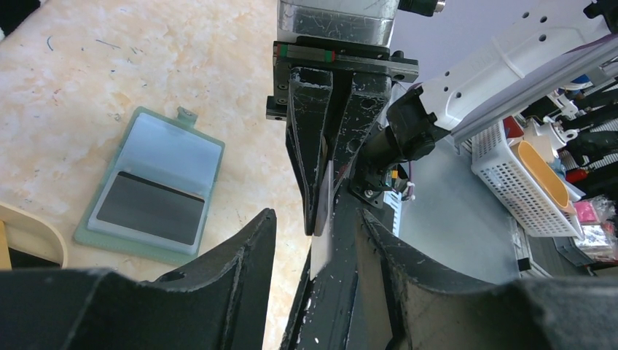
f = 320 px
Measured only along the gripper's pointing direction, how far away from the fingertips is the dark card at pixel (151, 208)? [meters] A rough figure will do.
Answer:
around 0.09 m
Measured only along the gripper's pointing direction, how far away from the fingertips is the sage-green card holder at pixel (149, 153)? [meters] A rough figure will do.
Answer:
around 0.14 m
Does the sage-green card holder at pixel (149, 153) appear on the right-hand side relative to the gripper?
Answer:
nope
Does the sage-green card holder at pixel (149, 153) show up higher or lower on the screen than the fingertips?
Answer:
higher
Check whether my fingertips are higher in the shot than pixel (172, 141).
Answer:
nope
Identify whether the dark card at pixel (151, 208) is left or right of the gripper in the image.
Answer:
left
